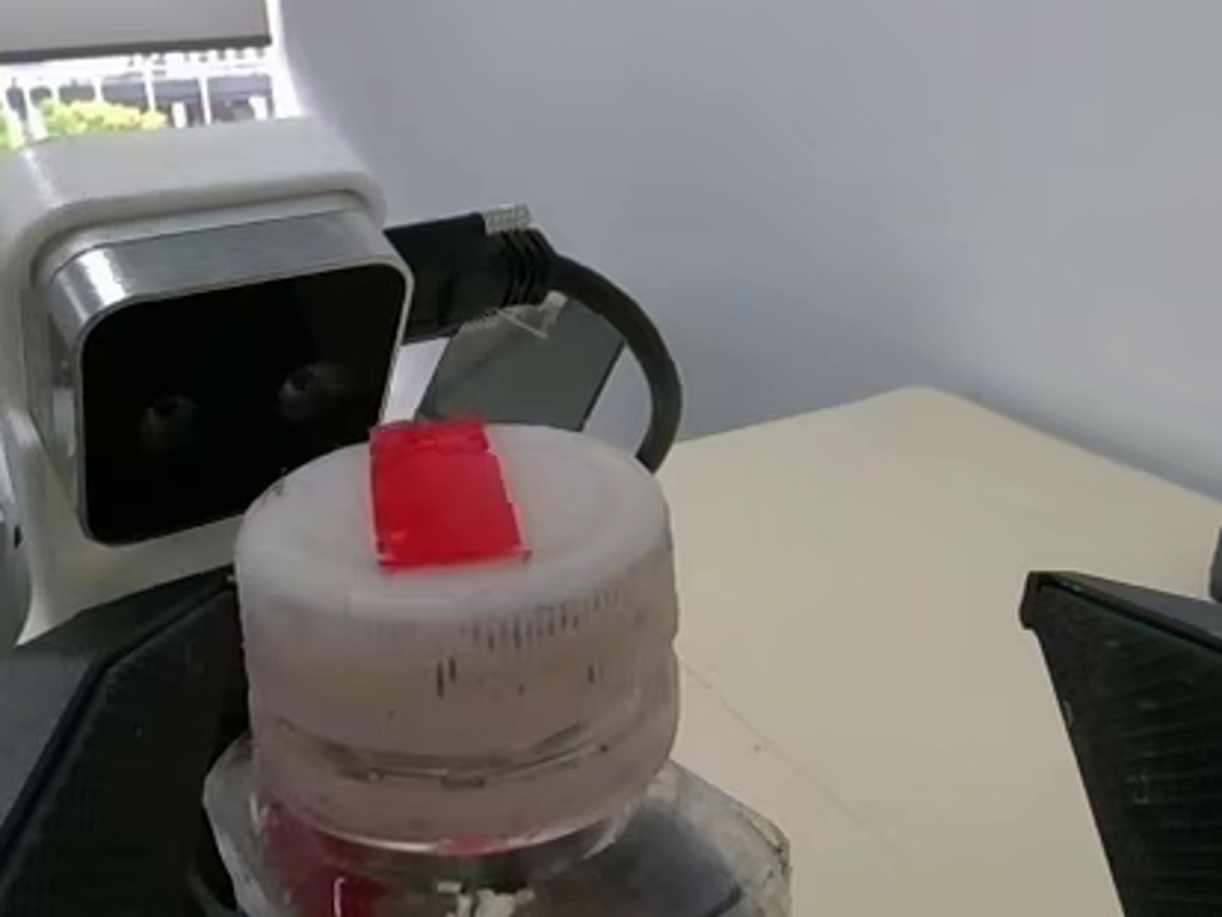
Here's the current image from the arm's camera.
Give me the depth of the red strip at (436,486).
98 mm, roughly.
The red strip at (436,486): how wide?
Around 11 mm, I'd say.
